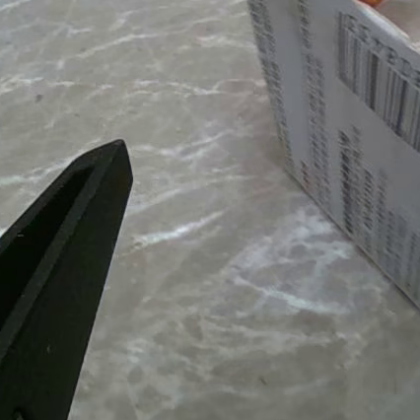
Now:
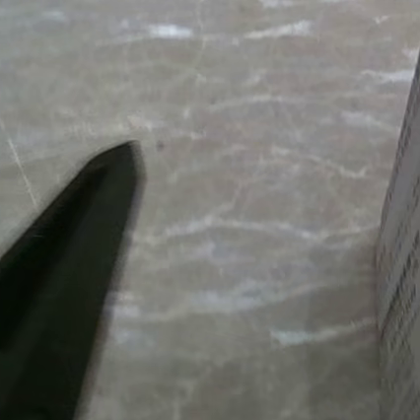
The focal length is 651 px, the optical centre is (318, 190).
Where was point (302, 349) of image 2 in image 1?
[159, 246]
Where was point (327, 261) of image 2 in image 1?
[183, 171]
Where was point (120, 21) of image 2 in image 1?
out of view
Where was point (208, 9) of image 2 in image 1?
out of view
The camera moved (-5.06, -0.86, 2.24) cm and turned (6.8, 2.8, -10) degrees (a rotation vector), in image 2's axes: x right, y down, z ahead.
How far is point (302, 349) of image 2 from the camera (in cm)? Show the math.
In image 1: (159, 246)
Lens distortion: small
Corrected for the turn = (159, 246) rotated by (-6.8, -2.8, 10) degrees = (108, 294)
Parallax in x = 108 - 302 = -194 px
Pixels from centre = 108 - 318 = -210 px
Depth = (focal length · move right - pixels from centre · move ahead) / parallax = (651 · (-5.06) - (-210) · 2.24) / (-194) = (-3294.06 - (-470.4)) / (-194) = -2823.66 / (-194) = 14.6 cm
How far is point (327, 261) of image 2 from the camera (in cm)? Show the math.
In image 1: (183, 171)
Lens distortion: small
Corrected for the turn = (183, 171) rotated by (-6.8, -2.8, 10) degrees = (148, 222)
Parallax in x = 148 - 327 = -179 px
Pixels from centre = 148 - 318 = -170 px
Depth = (focal length · move right - pixels from centre · move ahead) / parallax = (651 · (-5.06) - (-170) · 2.24) / (-179) = (-3294.06 - (-380.8)) / (-179) = -2913.26 / (-179) = 16.3 cm
